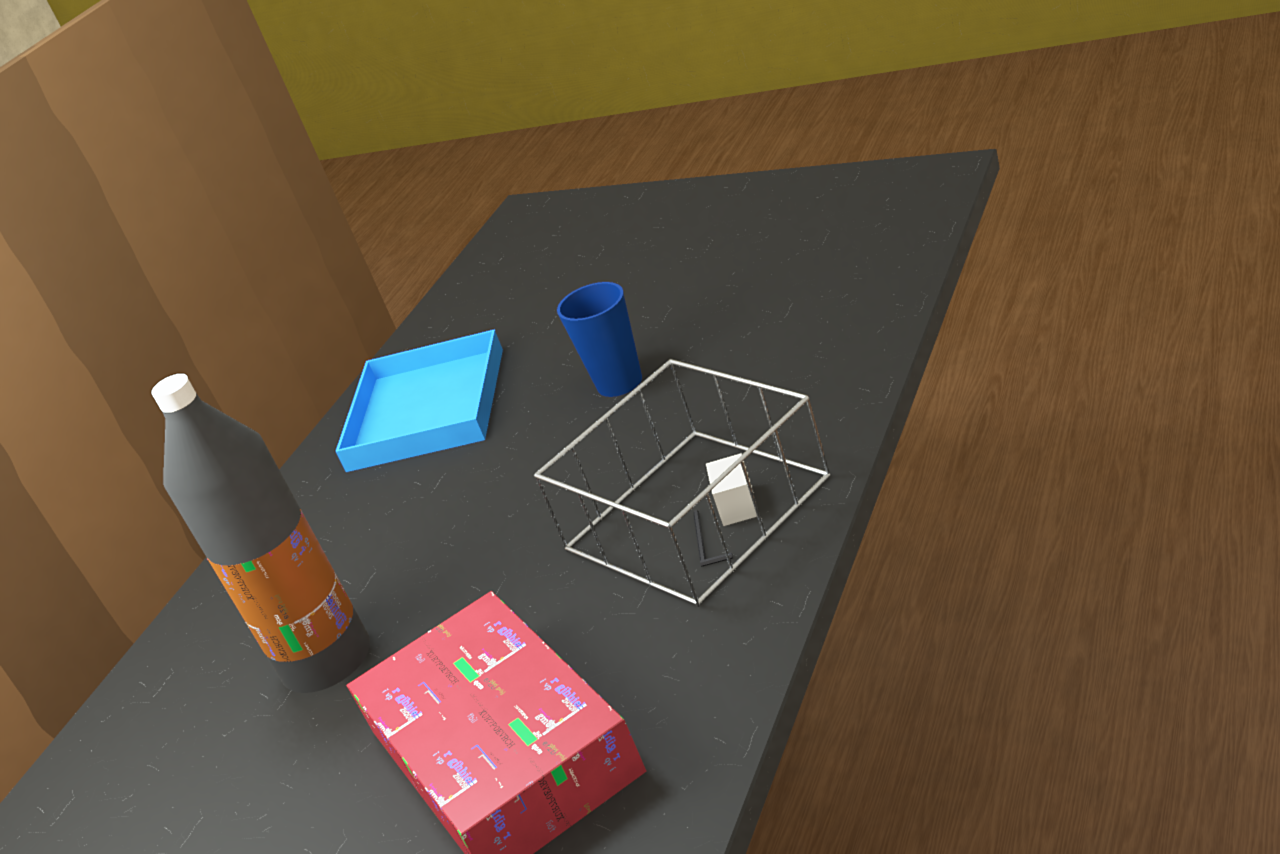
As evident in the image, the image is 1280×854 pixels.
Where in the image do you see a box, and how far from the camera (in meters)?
[497, 731], 1.108 meters

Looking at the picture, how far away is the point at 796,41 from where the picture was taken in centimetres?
389.0

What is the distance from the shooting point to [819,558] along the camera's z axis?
49.30 inches

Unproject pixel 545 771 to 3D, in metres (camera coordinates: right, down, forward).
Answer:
(-0.069, 0.250, 1.060)

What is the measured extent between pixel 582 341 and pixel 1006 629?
93.9 centimetres

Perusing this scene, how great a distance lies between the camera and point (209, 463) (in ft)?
3.862

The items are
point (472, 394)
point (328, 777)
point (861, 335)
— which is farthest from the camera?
point (472, 394)

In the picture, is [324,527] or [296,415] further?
[296,415]

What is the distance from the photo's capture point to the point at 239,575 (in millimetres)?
1229

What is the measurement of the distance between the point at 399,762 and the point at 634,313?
2.258ft

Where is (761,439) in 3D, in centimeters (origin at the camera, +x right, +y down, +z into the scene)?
(10.5, 1.1, 125.6)

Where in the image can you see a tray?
(421, 401)

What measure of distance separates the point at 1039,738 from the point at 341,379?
3.733 feet

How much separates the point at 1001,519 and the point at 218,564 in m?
1.439

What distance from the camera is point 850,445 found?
1.369 metres

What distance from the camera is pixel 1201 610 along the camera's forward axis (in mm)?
2052

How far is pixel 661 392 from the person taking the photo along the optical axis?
1.539 meters

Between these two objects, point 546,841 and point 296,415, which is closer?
point 546,841

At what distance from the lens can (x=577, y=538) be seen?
1.368 metres
